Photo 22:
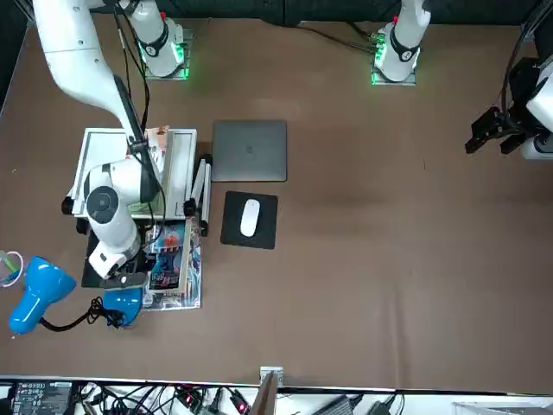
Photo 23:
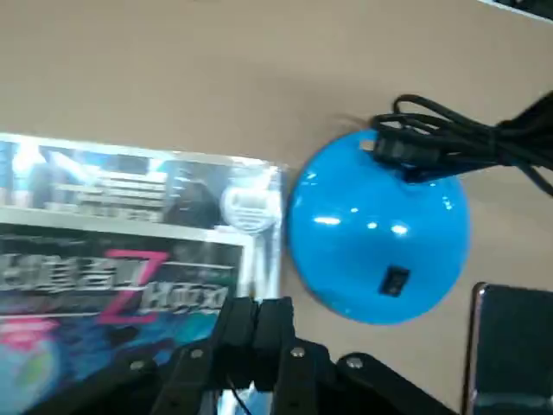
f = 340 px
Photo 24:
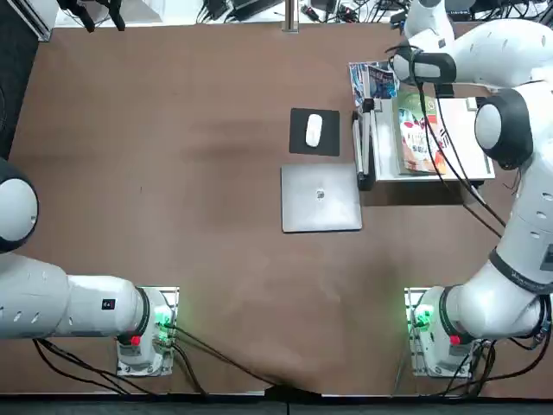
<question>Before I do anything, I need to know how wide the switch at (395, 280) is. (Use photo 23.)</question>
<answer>14 millimeters</answer>
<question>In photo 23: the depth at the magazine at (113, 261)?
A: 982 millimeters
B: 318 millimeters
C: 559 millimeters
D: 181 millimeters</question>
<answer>D</answer>
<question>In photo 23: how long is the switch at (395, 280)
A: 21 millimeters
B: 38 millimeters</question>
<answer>A</answer>
